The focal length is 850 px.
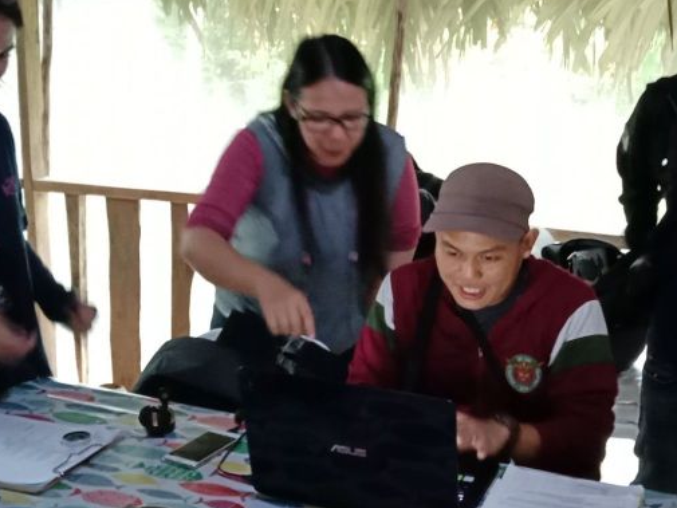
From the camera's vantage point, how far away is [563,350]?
4.40ft

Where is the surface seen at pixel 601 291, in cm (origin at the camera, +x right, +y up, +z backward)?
(59, -8, -185)

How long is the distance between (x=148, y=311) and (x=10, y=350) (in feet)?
10.0

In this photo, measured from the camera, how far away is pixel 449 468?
3.47 ft

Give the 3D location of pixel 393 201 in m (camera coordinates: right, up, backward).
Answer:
(0.12, 0.11, -1.76)

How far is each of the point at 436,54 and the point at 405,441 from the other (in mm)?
2335

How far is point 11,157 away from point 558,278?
1.03m

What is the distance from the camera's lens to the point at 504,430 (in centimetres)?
123

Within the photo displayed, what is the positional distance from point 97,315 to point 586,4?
1998 mm

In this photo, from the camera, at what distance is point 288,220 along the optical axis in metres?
1.73

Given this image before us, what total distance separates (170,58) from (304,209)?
2225 millimetres

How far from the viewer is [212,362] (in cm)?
169

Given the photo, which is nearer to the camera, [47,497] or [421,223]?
[47,497]

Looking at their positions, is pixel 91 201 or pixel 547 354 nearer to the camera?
pixel 547 354

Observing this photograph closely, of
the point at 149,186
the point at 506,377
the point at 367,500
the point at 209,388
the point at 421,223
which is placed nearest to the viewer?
the point at 367,500

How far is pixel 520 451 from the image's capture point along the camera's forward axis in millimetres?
1300

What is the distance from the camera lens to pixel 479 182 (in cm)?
128

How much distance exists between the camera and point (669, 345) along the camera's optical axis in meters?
1.78

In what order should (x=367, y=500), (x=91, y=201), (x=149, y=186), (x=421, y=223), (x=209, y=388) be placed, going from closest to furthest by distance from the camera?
(x=367, y=500), (x=209, y=388), (x=421, y=223), (x=149, y=186), (x=91, y=201)

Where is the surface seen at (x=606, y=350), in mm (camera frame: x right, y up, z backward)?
(434, -157, -1331)

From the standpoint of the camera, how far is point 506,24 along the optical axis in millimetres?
3008

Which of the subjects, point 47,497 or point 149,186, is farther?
point 149,186

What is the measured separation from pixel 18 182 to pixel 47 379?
378mm
